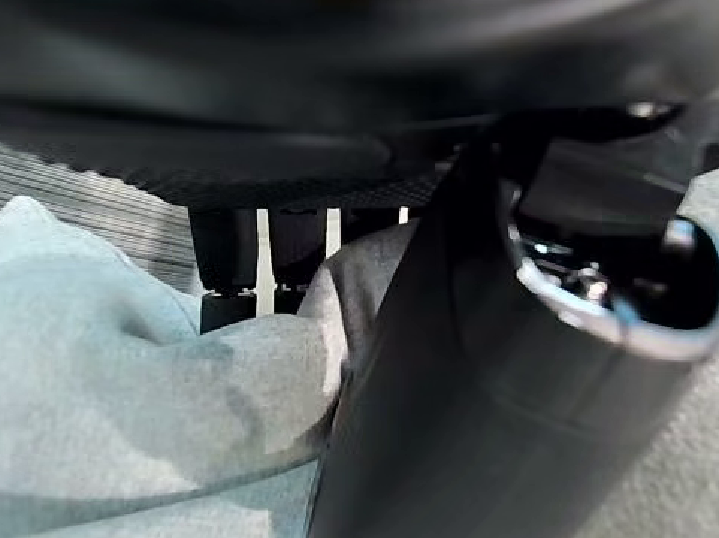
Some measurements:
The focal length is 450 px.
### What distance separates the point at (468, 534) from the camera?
9.7 centimeters

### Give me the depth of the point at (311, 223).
11.7 centimeters

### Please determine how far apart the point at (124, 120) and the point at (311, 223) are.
6.1 centimeters

